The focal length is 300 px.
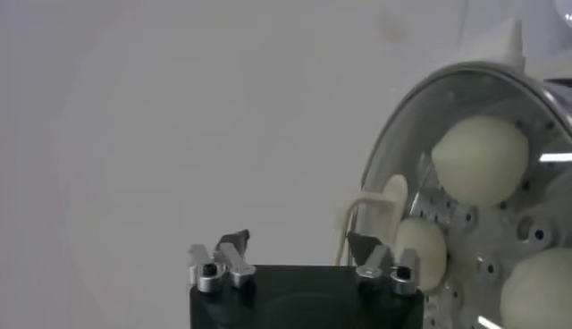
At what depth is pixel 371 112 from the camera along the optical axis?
21.87 inches

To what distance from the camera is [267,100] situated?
540 millimetres

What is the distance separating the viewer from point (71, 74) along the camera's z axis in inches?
19.81

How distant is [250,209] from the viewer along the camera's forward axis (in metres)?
0.551

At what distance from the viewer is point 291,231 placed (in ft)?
1.842

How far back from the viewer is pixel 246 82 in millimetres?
534

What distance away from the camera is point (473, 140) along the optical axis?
258mm

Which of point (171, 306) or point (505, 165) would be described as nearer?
point (505, 165)

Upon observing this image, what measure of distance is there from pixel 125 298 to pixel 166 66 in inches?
16.87

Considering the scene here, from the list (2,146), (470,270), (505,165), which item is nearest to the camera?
(505,165)

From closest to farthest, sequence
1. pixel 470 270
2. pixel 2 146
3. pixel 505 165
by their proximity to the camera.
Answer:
1. pixel 505 165
2. pixel 470 270
3. pixel 2 146

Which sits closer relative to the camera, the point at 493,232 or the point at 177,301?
the point at 493,232

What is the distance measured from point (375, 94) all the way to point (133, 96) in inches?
17.35

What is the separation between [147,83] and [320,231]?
41.7 cm

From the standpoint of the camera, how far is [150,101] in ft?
1.709

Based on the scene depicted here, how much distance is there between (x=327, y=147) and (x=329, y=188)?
7.7 centimetres

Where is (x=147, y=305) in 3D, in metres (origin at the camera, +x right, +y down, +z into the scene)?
(-0.260, 0.259, 0.544)

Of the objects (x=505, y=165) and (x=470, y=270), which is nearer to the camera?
(x=505, y=165)

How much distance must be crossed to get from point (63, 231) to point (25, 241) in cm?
6.6

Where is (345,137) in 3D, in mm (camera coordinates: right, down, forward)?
(110, -54, 556)

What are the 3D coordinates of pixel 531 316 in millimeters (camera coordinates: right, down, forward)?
(167, 102, 199)

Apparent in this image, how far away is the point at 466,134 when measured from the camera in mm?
265

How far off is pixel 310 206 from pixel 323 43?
303 mm
